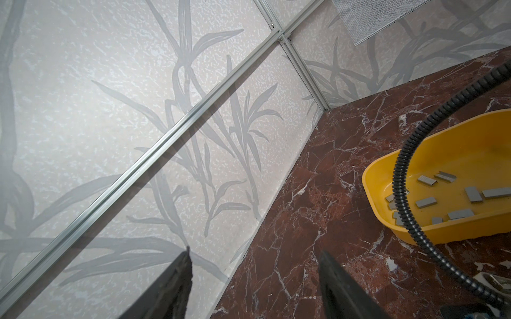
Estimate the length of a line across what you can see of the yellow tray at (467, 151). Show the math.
True size: about 18.6 cm
Opposite edges: (458, 124), (458, 240)
Size in pixels = 240 - 124 = 116 px
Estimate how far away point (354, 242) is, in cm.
36.6
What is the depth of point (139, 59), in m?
0.49
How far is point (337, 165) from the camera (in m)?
0.55
